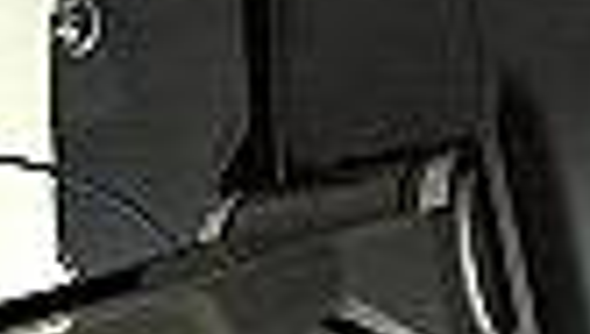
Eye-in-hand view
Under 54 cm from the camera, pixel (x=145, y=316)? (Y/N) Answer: Y.
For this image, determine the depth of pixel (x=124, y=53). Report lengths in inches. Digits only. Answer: 23.3
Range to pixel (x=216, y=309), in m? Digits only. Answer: 0.232
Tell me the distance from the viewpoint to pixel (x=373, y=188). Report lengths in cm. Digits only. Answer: 36.0
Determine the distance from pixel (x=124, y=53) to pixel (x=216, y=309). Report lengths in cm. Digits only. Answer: 40.9
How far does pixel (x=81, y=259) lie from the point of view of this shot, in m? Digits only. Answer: 0.619
